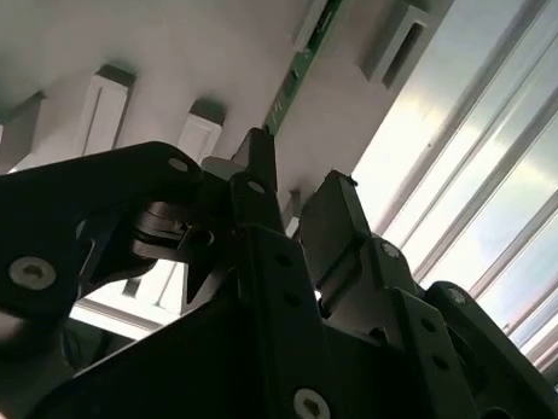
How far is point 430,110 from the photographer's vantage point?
0.801 ft

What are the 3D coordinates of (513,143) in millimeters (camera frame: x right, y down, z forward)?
(123, -35, 253)

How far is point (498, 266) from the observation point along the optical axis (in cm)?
29.5

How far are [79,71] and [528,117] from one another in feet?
0.74

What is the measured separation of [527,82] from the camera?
23.6cm

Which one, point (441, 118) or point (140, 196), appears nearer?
point (140, 196)

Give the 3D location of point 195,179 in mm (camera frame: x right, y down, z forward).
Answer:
(-20, -7, 114)

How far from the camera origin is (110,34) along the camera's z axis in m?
0.22

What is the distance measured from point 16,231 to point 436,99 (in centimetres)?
21.4

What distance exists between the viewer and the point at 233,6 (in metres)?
0.21

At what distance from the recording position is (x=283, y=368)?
0.225 feet

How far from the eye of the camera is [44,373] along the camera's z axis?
0.07m

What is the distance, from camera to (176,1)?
209 mm

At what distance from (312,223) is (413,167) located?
0.420 ft

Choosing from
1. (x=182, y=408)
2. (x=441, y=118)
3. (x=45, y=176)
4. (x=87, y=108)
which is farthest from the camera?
(x=441, y=118)

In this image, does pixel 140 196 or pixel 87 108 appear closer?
pixel 140 196

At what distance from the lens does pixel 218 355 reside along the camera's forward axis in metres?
0.08

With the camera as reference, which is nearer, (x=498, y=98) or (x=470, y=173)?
(x=498, y=98)

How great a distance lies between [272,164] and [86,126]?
0.13 m

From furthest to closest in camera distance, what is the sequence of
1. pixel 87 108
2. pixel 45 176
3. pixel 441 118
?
pixel 441 118, pixel 87 108, pixel 45 176

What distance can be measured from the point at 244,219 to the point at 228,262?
0.01 m

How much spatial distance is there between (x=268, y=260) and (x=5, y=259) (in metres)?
0.04

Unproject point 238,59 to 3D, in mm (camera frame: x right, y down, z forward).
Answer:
(-19, -70, 223)
